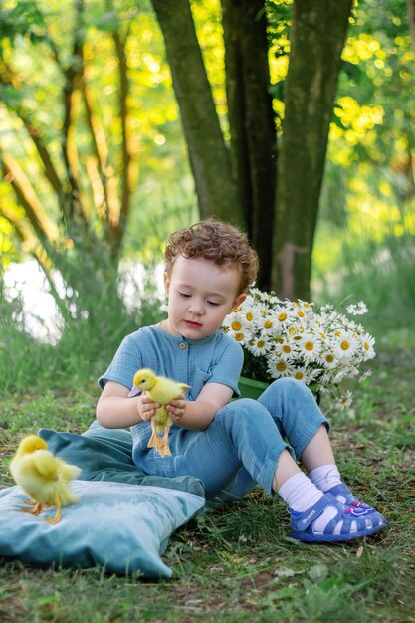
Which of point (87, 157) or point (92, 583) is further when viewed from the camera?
point (87, 157)

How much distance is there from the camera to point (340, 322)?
3.46 m

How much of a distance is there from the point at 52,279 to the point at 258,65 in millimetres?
1744

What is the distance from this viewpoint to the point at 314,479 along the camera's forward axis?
273 centimetres

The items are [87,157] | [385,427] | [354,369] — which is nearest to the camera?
[354,369]

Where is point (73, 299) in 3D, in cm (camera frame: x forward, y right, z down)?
(511, -81, -8)

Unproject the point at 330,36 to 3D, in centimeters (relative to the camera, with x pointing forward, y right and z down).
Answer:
(430, 63, -140)

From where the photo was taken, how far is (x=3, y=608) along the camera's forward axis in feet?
6.62

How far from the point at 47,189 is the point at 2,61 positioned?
5.21m

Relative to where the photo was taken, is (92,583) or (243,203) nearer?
(92,583)

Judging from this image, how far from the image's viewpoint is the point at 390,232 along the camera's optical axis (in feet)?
27.4

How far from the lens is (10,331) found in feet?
15.7

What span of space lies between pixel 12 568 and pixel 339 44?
3.17m

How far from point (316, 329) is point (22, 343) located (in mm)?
2133

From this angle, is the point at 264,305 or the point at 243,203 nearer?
the point at 264,305

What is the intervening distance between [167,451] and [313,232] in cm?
235

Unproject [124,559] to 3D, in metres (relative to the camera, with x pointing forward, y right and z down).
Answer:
(2.24, -0.22, 0.66)

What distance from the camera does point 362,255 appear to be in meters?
8.30

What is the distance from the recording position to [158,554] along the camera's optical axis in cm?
235

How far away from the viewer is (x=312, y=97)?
14.3 ft

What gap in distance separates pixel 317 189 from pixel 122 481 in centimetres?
229

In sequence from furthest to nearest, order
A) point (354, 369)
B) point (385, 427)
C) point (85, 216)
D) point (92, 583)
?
point (85, 216), point (385, 427), point (354, 369), point (92, 583)

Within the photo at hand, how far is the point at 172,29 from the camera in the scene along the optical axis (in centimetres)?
441
